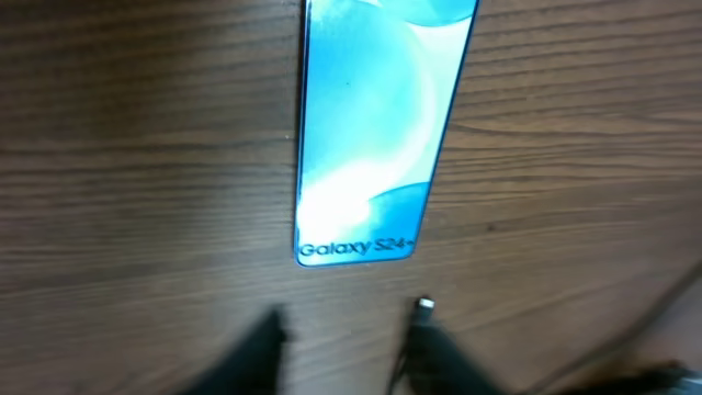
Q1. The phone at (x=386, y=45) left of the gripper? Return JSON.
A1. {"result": false}

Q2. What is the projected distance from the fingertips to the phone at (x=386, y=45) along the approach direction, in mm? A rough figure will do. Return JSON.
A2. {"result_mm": 97}

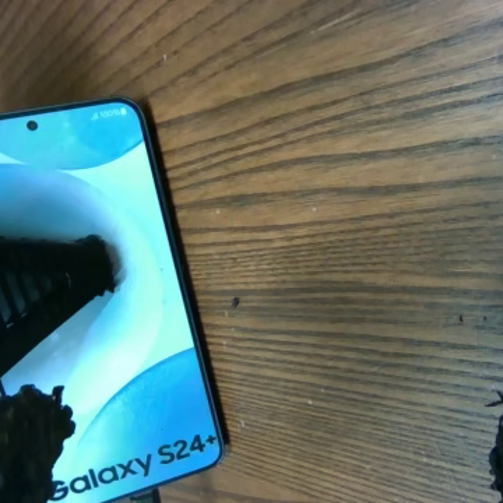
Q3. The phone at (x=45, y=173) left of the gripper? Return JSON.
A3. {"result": true}

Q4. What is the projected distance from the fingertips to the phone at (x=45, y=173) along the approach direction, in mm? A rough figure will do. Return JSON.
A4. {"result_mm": 87}

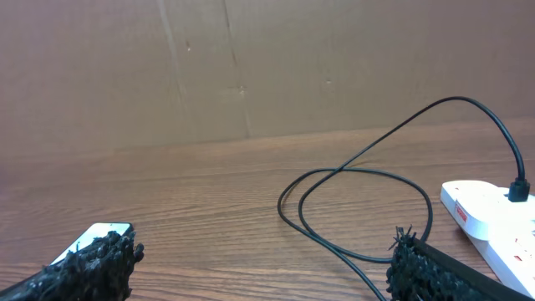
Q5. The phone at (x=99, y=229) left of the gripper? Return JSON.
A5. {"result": true}

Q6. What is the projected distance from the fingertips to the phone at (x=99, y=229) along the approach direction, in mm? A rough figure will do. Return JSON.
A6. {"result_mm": 249}

